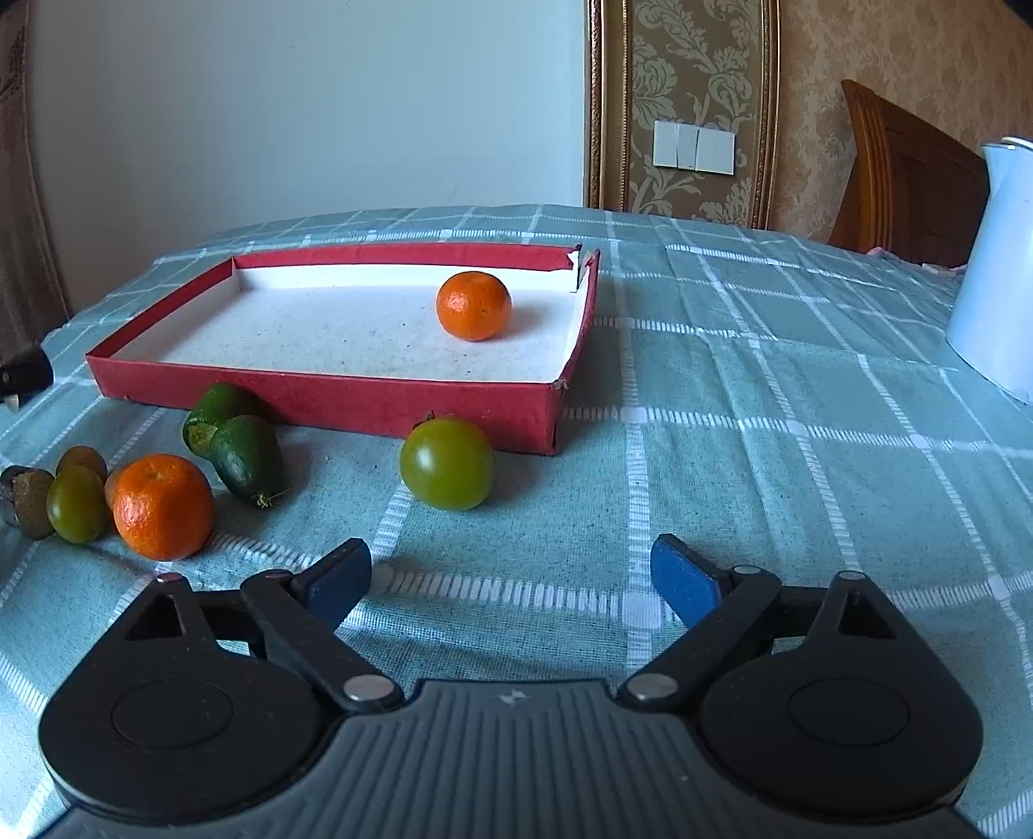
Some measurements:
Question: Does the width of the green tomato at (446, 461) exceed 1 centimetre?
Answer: yes

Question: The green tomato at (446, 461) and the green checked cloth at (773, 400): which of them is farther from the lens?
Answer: green checked cloth

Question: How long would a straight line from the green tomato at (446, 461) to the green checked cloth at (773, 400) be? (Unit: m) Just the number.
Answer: 0.184

